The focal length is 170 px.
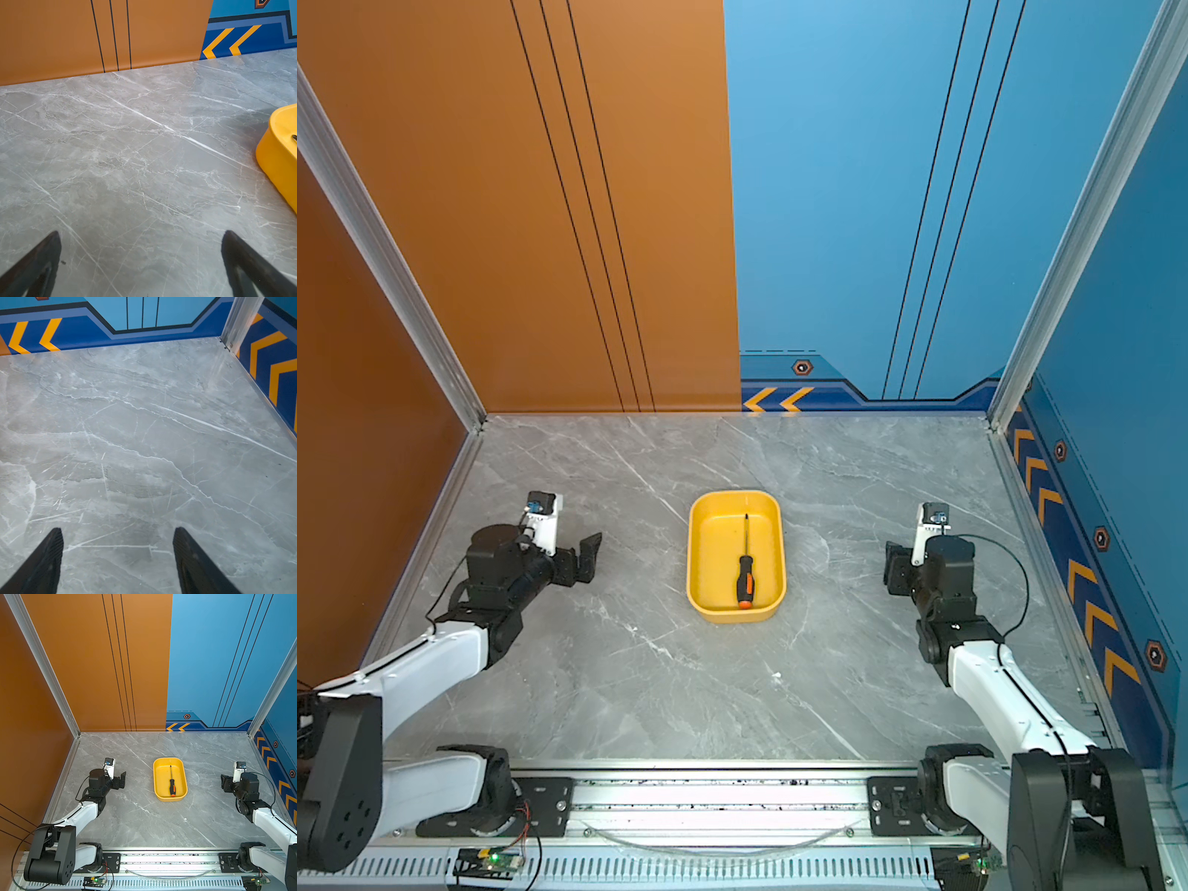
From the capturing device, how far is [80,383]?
323 millimetres

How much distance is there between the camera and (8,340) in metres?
0.371

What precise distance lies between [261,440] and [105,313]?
40.5 centimetres

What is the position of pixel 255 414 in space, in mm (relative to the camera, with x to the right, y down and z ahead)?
(173, -48, 308)

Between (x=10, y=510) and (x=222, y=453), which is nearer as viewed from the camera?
(x=10, y=510)

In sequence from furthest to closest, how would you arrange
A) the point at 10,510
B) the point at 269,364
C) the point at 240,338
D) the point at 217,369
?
1. the point at 240,338
2. the point at 269,364
3. the point at 217,369
4. the point at 10,510

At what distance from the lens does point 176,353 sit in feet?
1.289

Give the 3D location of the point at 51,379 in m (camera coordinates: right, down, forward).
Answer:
(-0.207, -0.132, 0.326)

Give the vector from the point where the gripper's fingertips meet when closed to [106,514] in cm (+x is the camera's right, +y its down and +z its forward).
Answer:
(-3.7, 3.2, 10.9)

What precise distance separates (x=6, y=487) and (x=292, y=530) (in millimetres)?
356

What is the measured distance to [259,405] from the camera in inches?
12.63

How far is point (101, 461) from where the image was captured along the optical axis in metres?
0.239

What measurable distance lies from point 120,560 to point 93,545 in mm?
33

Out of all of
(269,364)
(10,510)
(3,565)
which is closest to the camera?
(3,565)

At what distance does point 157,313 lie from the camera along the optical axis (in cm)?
40.5

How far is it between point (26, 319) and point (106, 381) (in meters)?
0.257

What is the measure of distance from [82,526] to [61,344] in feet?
1.413

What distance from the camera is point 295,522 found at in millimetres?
223

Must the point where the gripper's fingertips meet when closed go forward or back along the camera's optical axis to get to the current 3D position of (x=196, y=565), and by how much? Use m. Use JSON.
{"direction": "back", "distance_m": 0.022}

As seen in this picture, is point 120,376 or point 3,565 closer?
point 3,565

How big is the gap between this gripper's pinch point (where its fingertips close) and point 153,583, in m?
0.118

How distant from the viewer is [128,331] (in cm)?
42.1

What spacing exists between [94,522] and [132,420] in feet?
0.518

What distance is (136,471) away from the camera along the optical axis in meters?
0.235

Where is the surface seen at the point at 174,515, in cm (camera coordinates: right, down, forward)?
(3.0, 7.9, 21.1)

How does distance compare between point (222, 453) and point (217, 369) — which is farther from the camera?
point (217, 369)

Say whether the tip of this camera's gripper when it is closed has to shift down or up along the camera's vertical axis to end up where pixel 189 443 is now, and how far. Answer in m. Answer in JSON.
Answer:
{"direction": "up", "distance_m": 0.052}
